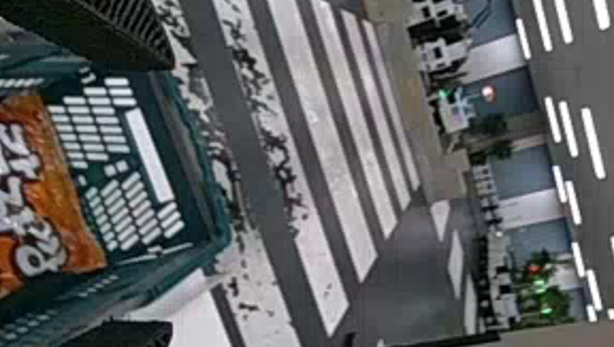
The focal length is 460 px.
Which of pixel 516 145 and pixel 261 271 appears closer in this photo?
pixel 261 271

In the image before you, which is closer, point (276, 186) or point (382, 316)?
point (276, 186)

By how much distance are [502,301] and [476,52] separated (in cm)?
755.8

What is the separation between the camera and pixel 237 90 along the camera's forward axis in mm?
2409

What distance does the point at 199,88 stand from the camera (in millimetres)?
2114

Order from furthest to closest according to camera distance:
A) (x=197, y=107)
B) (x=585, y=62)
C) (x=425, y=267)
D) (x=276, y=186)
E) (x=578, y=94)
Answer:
1. (x=578, y=94)
2. (x=585, y=62)
3. (x=425, y=267)
4. (x=276, y=186)
5. (x=197, y=107)

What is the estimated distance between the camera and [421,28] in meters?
8.56

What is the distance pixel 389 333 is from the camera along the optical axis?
3.54m

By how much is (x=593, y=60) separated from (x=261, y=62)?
18.079ft

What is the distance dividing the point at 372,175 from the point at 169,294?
375.2 centimetres

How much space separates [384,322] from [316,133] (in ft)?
5.10

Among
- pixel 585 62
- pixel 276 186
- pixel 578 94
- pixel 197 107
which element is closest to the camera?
pixel 197 107

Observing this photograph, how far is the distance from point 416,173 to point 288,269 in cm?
425.8

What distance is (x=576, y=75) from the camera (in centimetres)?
744.8

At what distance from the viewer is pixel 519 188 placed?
42.898 feet

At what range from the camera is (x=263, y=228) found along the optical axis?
2.27 meters

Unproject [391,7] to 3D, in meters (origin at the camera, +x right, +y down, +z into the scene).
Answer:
(1.138, -2.224, 6.215)

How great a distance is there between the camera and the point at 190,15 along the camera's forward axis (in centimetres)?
220.4

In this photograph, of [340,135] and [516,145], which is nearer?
[340,135]

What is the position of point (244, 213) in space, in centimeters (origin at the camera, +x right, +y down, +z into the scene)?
(-28.3, 18.8, 214.6)

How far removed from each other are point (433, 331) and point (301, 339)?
3.04m

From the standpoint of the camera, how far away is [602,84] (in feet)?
19.84

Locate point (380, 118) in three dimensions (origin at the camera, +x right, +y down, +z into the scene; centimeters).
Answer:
(82.0, -60.9, 509.5)
